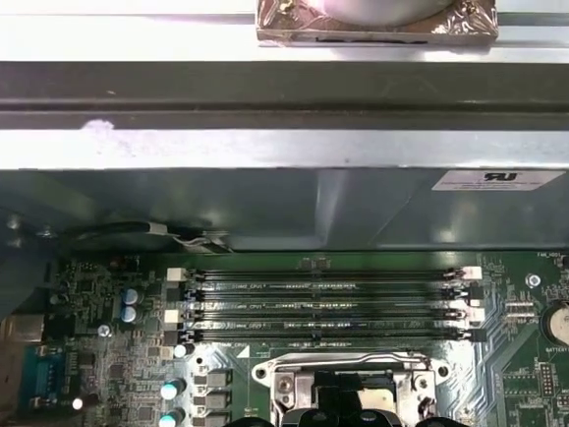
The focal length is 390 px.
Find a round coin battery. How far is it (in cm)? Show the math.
Pixel: (565, 321)
Opposite edges: (565, 304), (565, 345)
Size in the image = 345 - 304 = 41 px
True size ~ 2.1 cm
Depth = focal length * true size / size in the image = 390 * 2.1 / 41 = 20.0 cm
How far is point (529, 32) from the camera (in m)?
0.12
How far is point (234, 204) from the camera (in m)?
0.14
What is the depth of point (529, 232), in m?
0.17
